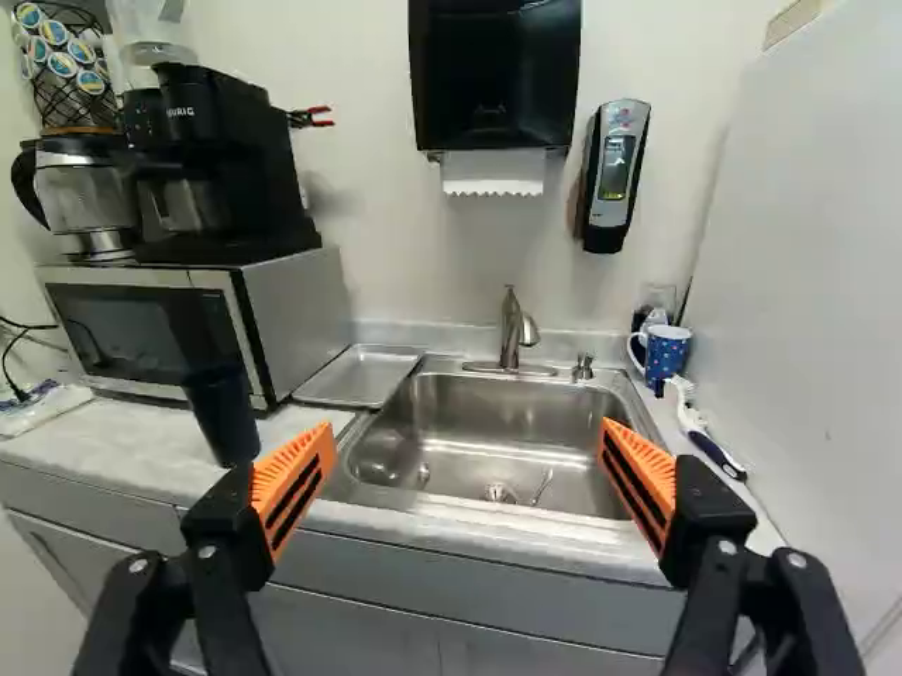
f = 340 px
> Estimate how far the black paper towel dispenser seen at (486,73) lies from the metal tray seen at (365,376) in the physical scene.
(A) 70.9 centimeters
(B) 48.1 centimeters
A
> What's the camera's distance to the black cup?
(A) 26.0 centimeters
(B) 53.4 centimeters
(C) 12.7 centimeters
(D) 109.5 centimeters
B
